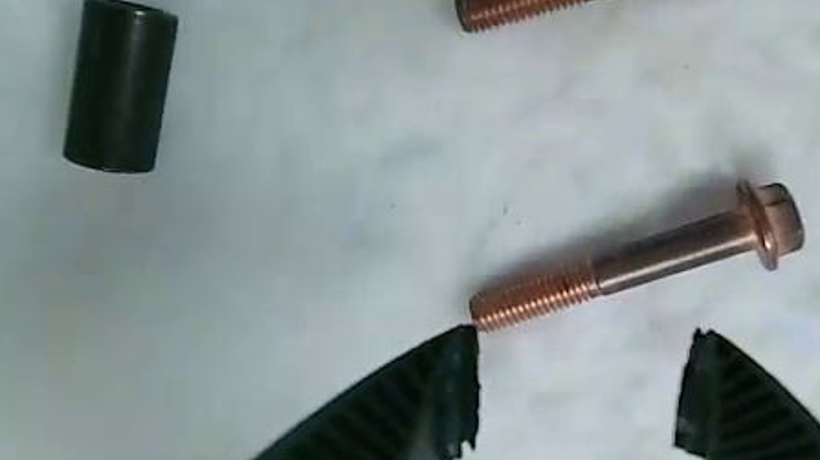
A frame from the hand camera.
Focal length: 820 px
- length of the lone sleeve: 3.4 centimetres.
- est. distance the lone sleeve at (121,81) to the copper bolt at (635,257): 11.0 centimetres.
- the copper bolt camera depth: 17.8 centimetres.
